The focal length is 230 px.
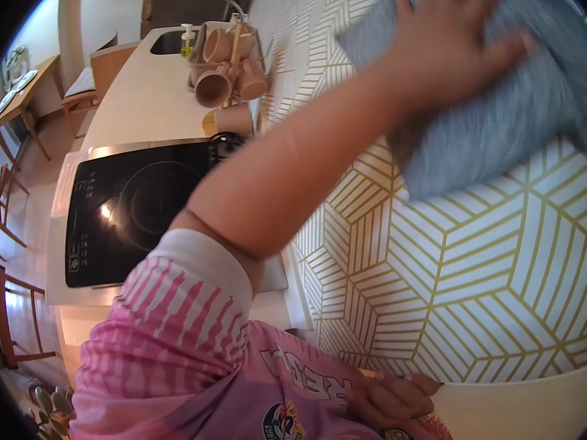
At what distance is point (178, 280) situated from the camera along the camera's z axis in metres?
0.14

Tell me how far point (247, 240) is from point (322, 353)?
216 mm

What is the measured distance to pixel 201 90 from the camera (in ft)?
1.43

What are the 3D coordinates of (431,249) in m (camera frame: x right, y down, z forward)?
(0.114, 0.025, 0.162)

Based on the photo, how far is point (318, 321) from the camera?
371 mm

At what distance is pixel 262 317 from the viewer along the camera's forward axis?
46.0 cm

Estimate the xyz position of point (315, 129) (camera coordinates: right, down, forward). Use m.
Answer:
(0.014, -0.060, 0.142)

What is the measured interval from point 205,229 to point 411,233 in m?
0.18

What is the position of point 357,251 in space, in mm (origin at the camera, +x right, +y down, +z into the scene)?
(75, 37, 259)

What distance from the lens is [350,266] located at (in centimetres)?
27.4

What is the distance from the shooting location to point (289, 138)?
14.8 cm

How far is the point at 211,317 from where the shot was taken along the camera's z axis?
5.17 inches

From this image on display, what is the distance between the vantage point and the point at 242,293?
172 mm

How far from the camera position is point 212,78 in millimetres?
426

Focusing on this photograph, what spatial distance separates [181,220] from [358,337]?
255 mm
